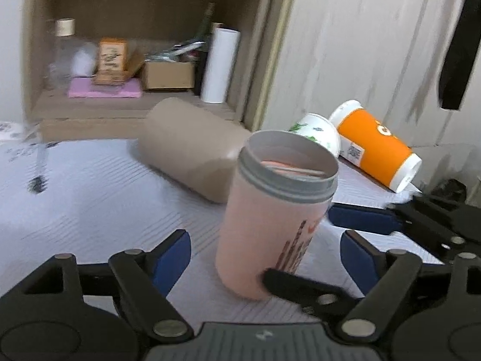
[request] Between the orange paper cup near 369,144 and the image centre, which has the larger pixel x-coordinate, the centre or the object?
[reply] the object
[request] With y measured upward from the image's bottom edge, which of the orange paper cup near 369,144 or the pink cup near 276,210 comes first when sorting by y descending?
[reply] the orange paper cup
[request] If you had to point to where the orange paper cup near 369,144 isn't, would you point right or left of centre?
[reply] left
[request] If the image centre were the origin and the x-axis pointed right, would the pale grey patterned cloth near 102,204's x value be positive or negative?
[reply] negative
